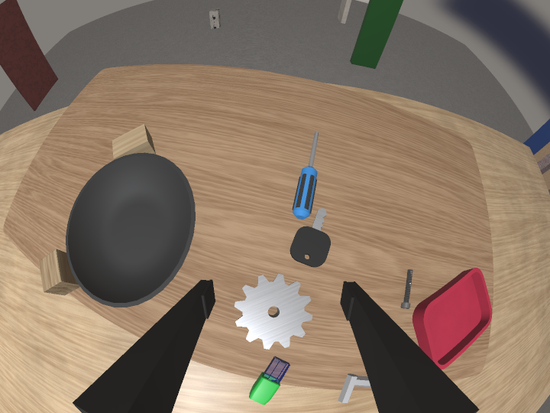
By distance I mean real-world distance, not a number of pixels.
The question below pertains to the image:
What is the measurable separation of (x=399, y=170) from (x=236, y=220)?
0.16m

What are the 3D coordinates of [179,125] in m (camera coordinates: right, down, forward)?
(-0.097, -0.082, 0.203)

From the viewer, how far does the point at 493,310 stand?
142mm

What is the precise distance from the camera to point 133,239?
0.15m

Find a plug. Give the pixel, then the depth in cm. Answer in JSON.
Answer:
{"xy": [269, 381], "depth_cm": 11.3}

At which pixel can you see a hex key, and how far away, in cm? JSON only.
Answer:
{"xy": [350, 384], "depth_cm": 11.7}

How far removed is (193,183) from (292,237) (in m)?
0.09

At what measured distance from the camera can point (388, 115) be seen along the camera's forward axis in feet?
0.75

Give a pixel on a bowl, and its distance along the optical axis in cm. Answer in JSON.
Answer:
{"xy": [131, 229], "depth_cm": 15.4}

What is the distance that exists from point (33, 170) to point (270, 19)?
2643mm

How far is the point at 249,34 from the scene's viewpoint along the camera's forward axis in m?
1.68

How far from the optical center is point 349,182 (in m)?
0.19

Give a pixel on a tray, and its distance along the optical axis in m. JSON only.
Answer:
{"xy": [453, 317], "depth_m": 0.139}

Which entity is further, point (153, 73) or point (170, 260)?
point (153, 73)

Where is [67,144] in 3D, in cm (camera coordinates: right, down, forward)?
(-26.1, -7.8, 19.0)

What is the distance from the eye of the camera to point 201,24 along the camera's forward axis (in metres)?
1.80

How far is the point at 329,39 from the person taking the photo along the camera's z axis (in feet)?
5.71

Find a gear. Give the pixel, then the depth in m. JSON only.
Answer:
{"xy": [285, 317], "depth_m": 0.124}

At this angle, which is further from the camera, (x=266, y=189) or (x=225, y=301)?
(x=266, y=189)

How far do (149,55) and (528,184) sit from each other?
2.49 m

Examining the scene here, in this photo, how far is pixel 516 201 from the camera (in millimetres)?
203

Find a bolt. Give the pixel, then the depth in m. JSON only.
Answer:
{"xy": [407, 290], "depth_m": 0.148}

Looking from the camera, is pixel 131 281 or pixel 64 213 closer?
pixel 131 281
